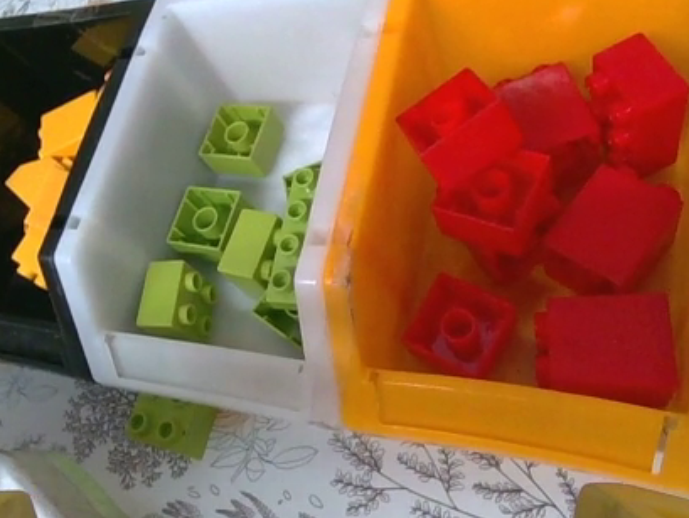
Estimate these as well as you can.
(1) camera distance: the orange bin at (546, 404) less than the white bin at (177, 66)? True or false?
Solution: True
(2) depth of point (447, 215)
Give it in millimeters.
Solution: 237 mm
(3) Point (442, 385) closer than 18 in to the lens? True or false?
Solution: True
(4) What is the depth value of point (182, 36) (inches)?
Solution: 12.4 in
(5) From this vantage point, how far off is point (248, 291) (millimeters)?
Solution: 303 mm
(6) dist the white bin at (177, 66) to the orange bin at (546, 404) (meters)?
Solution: 0.224 m
